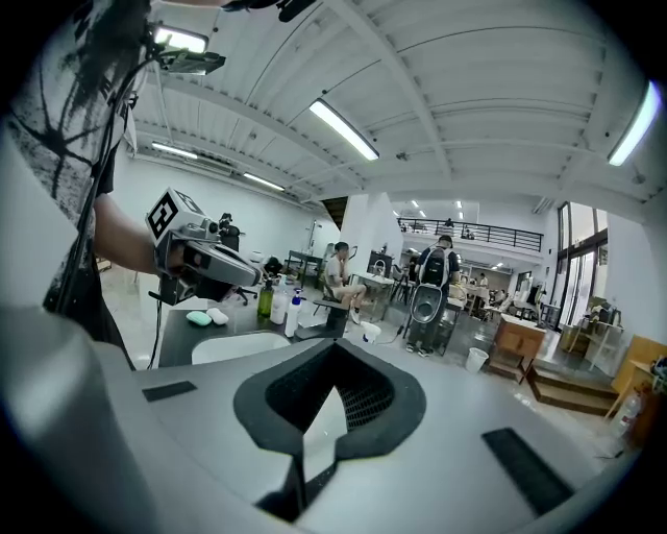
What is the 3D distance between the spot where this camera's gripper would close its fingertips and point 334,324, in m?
0.33

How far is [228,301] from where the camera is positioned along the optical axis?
7.242ft

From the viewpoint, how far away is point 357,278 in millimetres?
3216

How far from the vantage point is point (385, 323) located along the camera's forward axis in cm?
275.6

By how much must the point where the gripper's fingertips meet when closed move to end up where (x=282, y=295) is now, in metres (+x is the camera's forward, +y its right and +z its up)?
(0.473, -0.195, -0.078)

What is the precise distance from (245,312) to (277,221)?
5.47m

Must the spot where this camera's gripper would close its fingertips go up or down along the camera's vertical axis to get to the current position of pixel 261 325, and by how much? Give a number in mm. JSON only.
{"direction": "down", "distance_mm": 188}

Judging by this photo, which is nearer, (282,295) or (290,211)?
(282,295)

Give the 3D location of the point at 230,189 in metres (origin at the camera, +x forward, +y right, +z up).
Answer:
(4.252, -3.350, 2.305)

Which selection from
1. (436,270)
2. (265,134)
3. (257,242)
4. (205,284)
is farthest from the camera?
(257,242)

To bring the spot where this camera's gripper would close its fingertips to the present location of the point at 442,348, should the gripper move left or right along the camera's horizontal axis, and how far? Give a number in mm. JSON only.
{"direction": "right", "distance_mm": 1667}

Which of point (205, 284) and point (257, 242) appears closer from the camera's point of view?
point (205, 284)

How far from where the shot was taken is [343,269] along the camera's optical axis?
2.61 m

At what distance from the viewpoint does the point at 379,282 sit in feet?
8.81

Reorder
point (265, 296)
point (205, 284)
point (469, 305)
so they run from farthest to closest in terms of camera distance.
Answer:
point (469, 305)
point (265, 296)
point (205, 284)

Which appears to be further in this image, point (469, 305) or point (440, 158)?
point (469, 305)

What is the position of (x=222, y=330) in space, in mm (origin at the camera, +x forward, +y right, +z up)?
(430, -371, -225)

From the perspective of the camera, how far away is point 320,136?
87.59 inches

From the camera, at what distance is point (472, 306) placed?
3.19 meters

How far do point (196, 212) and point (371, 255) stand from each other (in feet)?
11.68

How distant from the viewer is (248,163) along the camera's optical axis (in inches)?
127.29

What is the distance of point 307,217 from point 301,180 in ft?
6.84

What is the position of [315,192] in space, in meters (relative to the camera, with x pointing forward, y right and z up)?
(4.612, -0.631, 2.123)

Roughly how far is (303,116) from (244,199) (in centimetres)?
380.0

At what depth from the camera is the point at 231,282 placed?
0.589ft

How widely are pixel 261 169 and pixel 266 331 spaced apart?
427.0 centimetres

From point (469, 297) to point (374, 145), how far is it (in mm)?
4273
